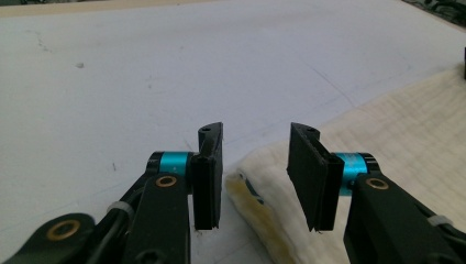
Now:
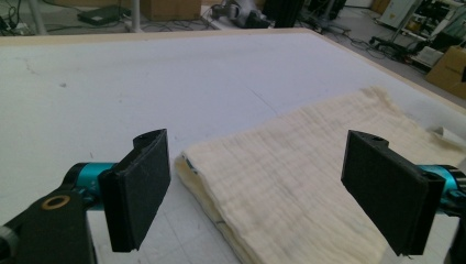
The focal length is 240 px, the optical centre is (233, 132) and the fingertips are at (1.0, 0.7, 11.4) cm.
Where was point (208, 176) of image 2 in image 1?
[280, 208]
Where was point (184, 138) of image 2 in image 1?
[234, 138]
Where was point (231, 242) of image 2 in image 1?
out of view
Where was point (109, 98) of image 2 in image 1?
[136, 82]
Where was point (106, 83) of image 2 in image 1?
[131, 61]
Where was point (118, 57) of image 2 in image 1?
[145, 27]
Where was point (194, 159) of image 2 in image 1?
[256, 180]
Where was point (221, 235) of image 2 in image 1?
out of view
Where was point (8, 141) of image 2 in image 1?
[11, 145]
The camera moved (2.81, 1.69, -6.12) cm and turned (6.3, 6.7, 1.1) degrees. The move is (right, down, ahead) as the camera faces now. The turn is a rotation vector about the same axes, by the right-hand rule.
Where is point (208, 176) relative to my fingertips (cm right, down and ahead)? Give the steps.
Same point in image 1: (280, 208)
Lens distortion: small
Without the rotation = (280, 208) rotated by (-6.3, -6.7, -1.1) degrees = (254, 236)
Disparity in y = 236 - 176 = 60 px
Pixels from centre = 236 - 132 = 104 px
Depth = (focal length · move down - pixels from centre · move ahead) / disparity = (240 · 1.69 - 104 · (-6.12)) / 60 = (405.6 - (-636.48)) / 60 = 1042.08 / 60 = 17.4 cm
Right of the camera = (x - centre x) · depth / focal length = (208 - 233) · 17.4 / 240 = -1.8 cm
Down from the camera = (y - centre y) · depth / focal length = (176 - 132) · 17.4 / 240 = 3.2 cm
From the fingertips = (right, down, depth) - fingertips = (-1.8, 3.2, 17.4) - (1.0, 0.7, 11.4) = (-2.8, 2.5, 6.0) cm
Between the fingers? no
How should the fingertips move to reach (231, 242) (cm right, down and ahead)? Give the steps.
Same point in image 1: out of view, so can't triangulate
Depth ≈ 15.2 cm
Right of the camera = (x - centre x) · depth / focal length = (231 - 233) · 15.2 / 240 = -0.1 cm
Down from the camera = (y - centre y) · depth / focal length = (242 - 132) · 15.2 / 240 = 7.0 cm
From the fingertips = (right, down, depth) - fingertips = (-0.1, 7.0, 15.2) - (1.0, 0.7, 11.4) = (-1.1, 6.3, 3.8) cm
Between the fingers? no
